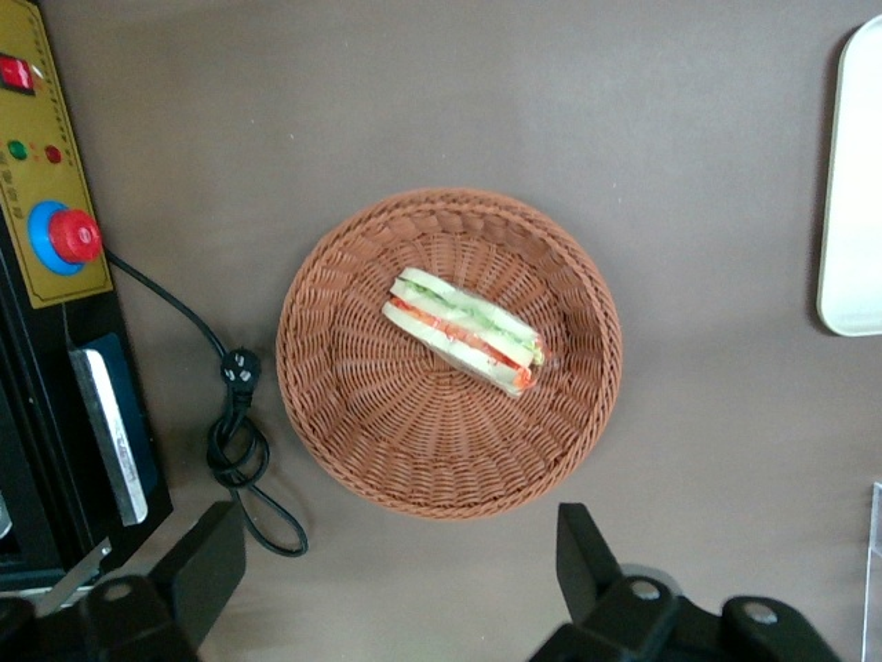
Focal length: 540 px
> hand right of the sandwich?
Options: Yes | No
No
> what vertical direction in the picture gets the gripper closer to the sandwich, down or up?
Options: down | up
up
> Would the fingertips end up beyond the basket weave if the gripper moved forward exactly 510 mm?
Options: Yes | No
Yes
